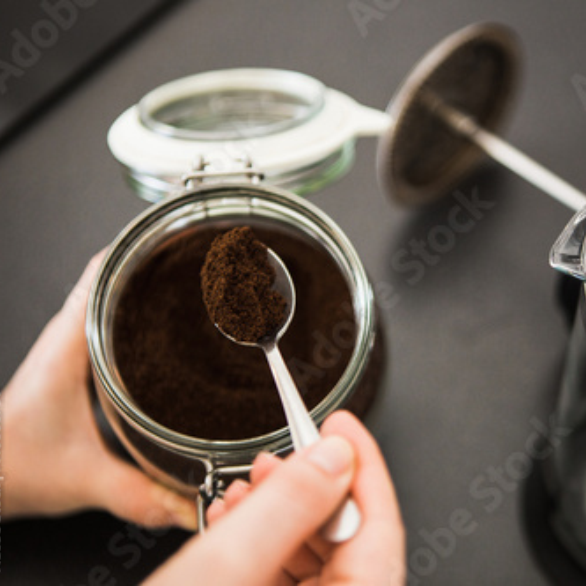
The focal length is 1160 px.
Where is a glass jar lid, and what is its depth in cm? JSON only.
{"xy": [241, 129], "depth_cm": 54.4}
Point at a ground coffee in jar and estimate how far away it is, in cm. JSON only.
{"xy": [213, 361], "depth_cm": 42.5}
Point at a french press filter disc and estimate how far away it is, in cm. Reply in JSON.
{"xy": [458, 87], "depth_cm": 51.8}
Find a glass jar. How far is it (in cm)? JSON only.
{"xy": [161, 233], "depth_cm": 44.0}
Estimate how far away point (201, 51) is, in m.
0.60
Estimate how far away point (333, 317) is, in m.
0.43
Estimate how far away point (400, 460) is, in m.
0.49
